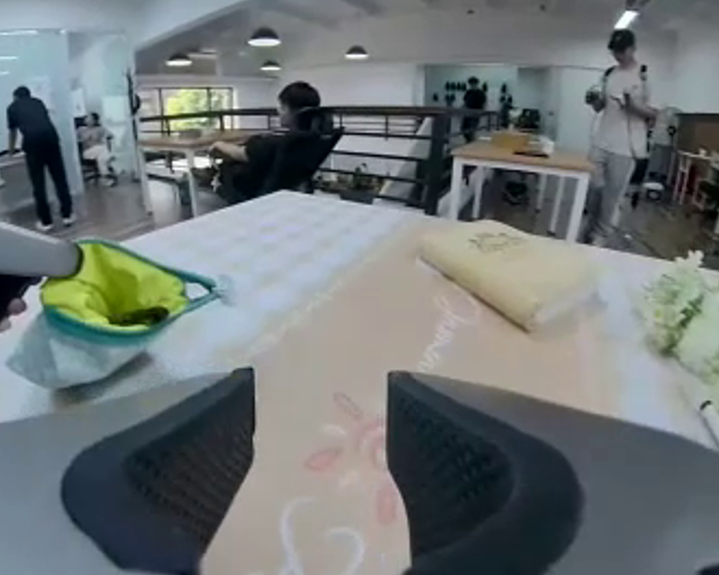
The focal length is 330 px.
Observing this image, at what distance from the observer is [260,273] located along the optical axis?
18.78 inches

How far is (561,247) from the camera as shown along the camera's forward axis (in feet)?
1.526

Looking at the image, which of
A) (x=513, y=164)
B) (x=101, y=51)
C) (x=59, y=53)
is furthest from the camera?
(x=101, y=51)

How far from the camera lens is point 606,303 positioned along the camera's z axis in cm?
41.1

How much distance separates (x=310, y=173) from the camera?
181.9cm

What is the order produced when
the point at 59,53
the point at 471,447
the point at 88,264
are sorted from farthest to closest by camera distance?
the point at 59,53 → the point at 88,264 → the point at 471,447

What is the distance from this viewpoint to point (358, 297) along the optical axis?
1.414 feet

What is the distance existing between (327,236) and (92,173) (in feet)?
17.648

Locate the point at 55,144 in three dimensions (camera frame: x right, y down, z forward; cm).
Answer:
(-319.2, -134.7, 237.3)

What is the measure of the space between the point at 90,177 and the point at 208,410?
5778 mm

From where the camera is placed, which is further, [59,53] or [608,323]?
[59,53]

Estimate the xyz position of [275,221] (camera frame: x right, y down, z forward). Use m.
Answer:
(-0.178, -0.139, 0.675)

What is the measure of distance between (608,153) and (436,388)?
2483mm

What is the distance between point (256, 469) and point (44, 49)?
18.801ft

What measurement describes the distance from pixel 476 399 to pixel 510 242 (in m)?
0.441

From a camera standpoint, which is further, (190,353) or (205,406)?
(190,353)

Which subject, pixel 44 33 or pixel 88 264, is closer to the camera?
pixel 88 264

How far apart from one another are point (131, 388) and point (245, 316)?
0.496 ft

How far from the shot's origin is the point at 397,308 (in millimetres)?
412

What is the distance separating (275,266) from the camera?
0.497m

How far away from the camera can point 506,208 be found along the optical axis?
3353mm

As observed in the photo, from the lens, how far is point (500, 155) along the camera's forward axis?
5.979 ft

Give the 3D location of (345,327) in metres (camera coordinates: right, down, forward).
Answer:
(-0.015, 0.046, 0.376)
